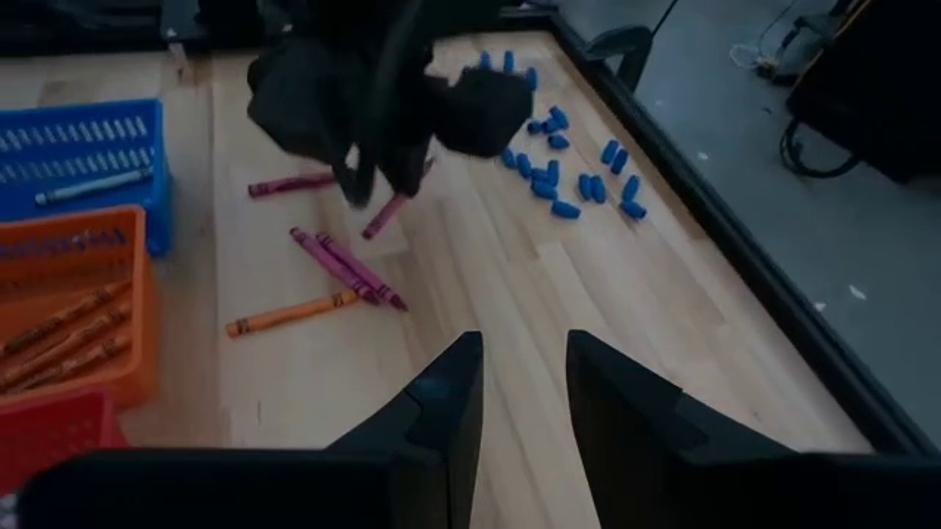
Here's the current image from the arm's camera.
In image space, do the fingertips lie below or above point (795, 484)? above
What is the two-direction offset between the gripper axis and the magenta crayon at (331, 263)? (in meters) 0.115 m to the left, 0.063 m down
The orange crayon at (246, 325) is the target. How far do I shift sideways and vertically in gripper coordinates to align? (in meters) 0.159 m to the left, 0.087 m down
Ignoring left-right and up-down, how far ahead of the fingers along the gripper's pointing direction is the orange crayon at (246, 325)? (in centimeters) 17.6 cm
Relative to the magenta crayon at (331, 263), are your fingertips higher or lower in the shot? lower
